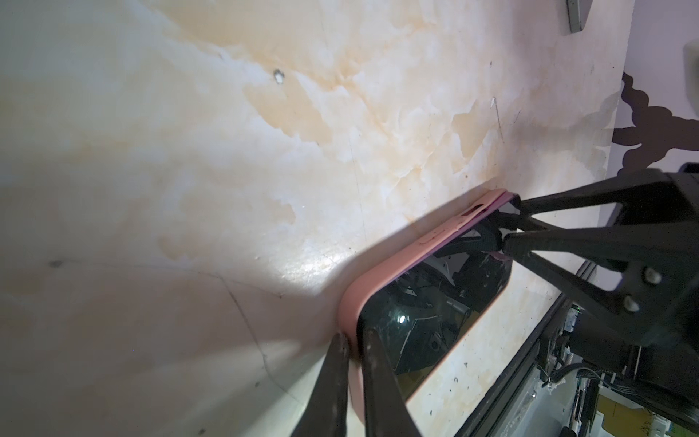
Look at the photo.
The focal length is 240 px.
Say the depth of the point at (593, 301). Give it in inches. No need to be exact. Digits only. 6
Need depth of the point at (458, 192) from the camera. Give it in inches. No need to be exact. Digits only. 6
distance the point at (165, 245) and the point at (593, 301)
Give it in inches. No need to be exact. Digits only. 8
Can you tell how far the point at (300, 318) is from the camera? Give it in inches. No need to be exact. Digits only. 4
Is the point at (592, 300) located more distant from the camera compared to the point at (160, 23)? Yes
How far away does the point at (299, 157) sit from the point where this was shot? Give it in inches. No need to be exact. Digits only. 3
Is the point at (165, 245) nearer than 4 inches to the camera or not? Yes
